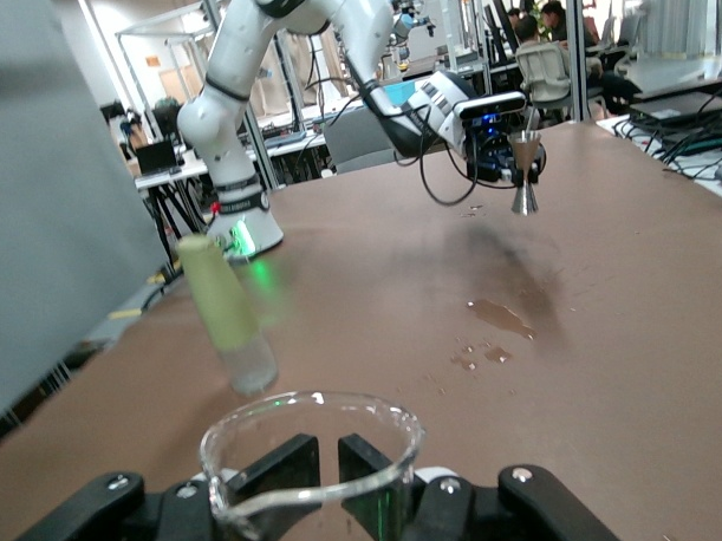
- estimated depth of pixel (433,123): 81.1 cm
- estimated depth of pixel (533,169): 74.5 cm
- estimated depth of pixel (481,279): 79.0 cm
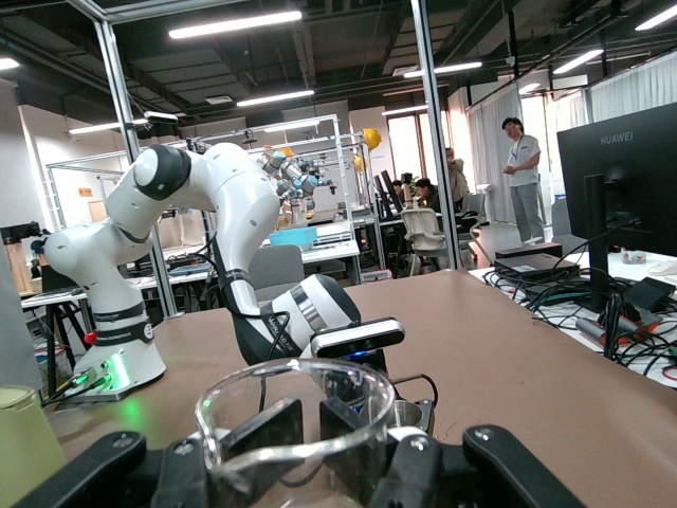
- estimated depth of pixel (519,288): 121.2 cm
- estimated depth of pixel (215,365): 103.5 cm
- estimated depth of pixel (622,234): 97.1 cm
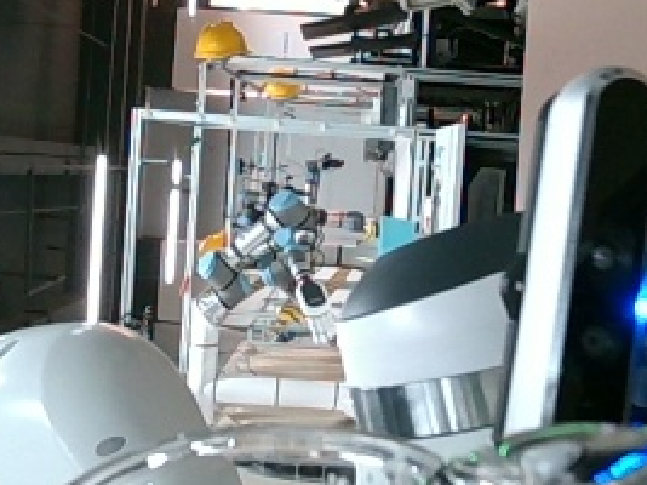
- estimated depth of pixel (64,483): 44.5 cm
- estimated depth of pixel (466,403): 25.4 cm
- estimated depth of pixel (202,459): 15.5 cm
